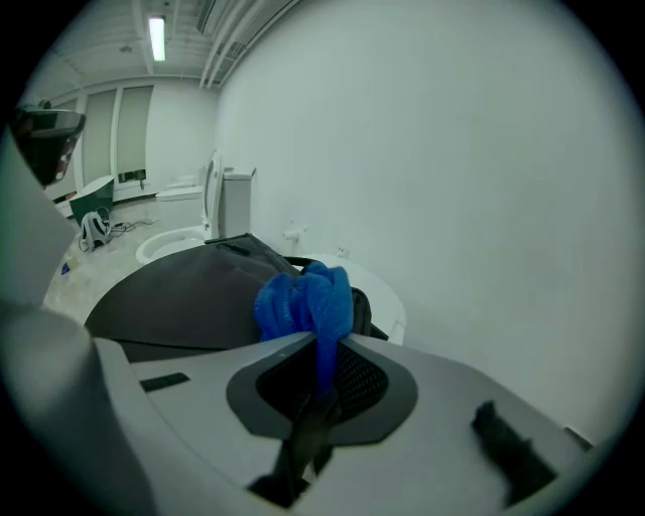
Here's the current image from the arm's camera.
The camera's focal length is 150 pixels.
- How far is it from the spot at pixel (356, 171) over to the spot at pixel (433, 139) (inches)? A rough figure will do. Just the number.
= 12
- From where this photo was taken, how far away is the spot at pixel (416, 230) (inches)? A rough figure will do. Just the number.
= 19
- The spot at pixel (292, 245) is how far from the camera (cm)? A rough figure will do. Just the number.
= 101
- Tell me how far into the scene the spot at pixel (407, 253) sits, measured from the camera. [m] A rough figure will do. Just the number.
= 0.51
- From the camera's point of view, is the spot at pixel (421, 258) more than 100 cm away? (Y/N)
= N
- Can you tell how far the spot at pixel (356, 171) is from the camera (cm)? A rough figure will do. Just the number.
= 57
